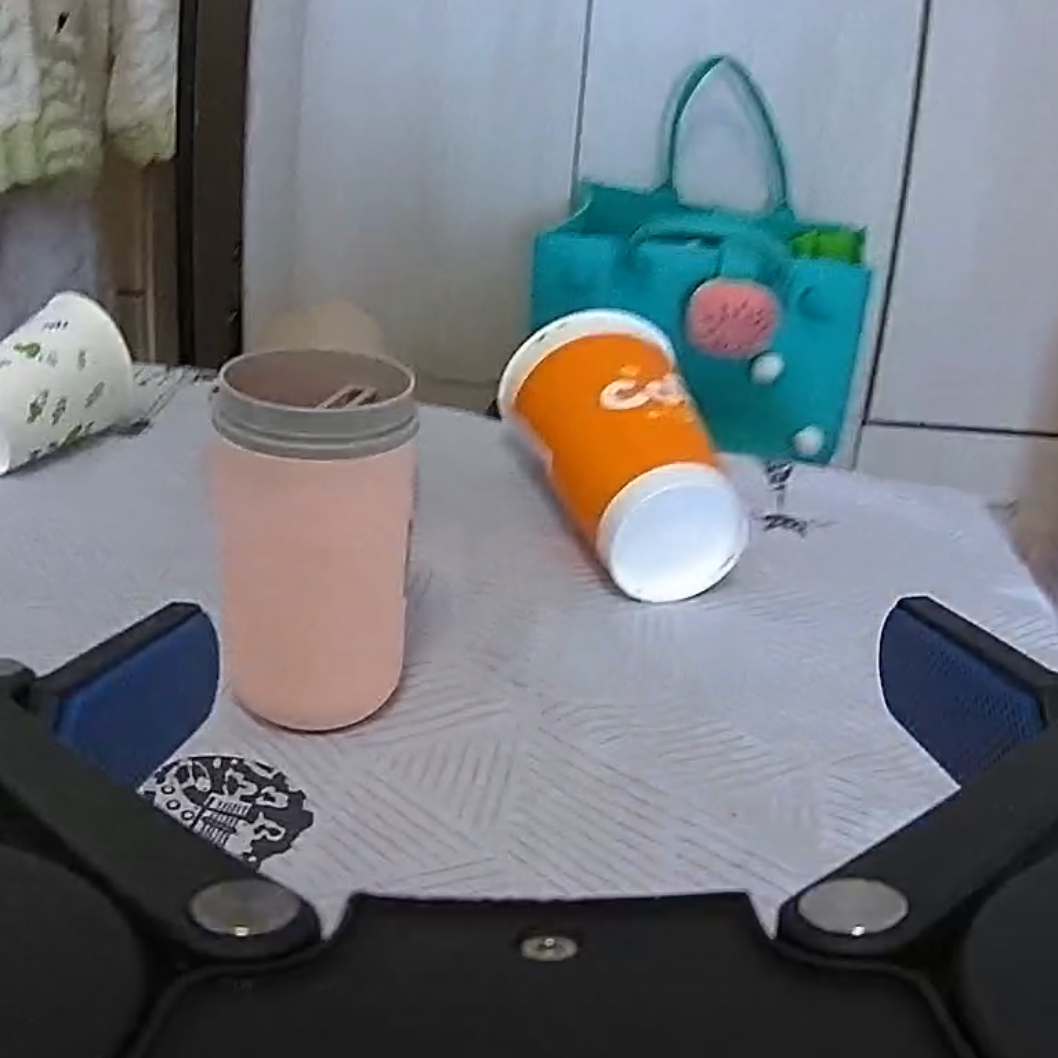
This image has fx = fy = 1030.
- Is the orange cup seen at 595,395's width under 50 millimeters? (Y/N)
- N
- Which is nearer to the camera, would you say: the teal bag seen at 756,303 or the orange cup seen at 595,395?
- Should be the orange cup.
